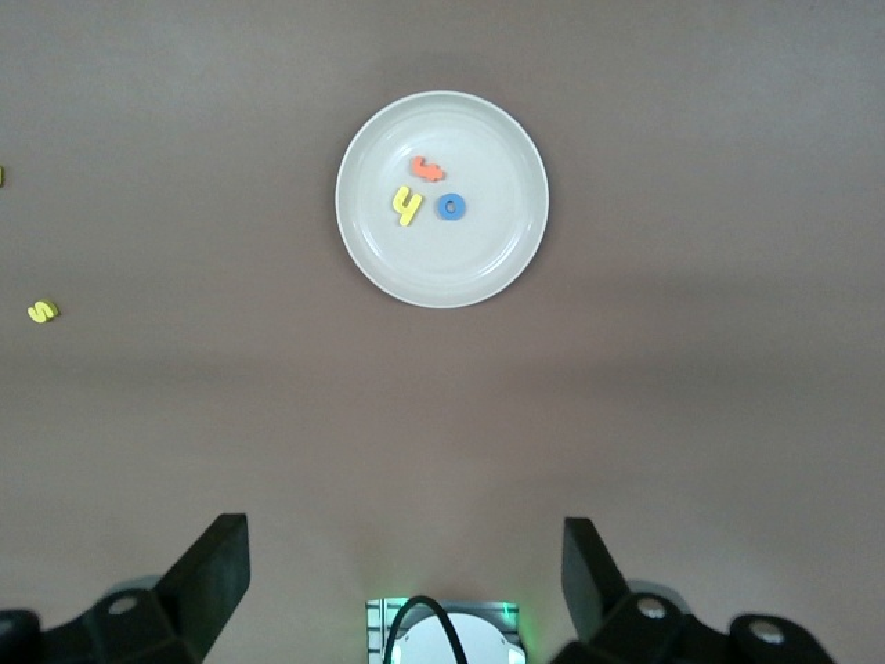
beige plate position in the image	<374, 249>
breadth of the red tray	can't see any red tray
